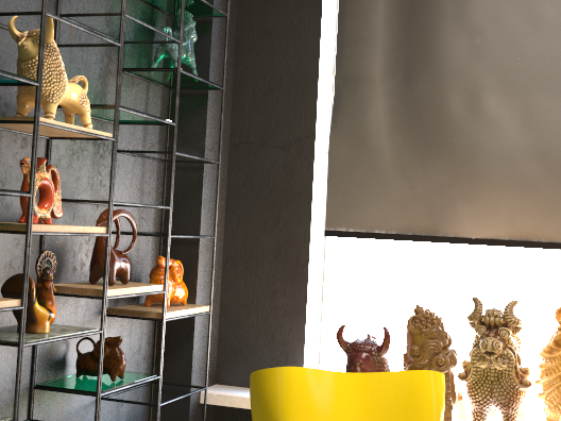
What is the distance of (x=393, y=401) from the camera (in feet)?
10.0

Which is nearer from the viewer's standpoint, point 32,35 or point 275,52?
point 32,35

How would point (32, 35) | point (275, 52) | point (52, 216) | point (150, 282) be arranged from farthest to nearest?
point (275, 52), point (150, 282), point (52, 216), point (32, 35)

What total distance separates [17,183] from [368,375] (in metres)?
1.35

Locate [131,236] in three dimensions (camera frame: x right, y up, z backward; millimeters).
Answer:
(-642, -111, -4042)

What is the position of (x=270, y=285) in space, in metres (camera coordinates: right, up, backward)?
(-0.05, -0.36, -4.49)

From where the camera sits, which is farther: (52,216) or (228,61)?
(228,61)

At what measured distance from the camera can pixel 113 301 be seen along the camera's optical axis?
3917mm

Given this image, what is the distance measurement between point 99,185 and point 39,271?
722 millimetres

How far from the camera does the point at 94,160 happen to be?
12.1 ft

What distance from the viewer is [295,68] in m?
4.49

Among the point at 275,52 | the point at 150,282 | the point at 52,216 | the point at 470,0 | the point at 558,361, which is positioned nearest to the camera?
the point at 52,216

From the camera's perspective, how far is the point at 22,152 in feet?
10.6

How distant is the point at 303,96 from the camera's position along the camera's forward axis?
4473 millimetres

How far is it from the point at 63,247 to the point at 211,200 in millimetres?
1034

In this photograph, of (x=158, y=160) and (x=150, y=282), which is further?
(x=158, y=160)

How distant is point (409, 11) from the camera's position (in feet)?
14.2

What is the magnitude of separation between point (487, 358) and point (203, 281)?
55.7 inches

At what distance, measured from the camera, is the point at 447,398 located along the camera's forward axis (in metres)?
3.62

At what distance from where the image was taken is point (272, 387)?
2980 mm

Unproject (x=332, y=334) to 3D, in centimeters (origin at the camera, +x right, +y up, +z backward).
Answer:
(26, -61, -469)

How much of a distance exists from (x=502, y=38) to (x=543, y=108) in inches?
14.4

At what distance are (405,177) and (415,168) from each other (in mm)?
62
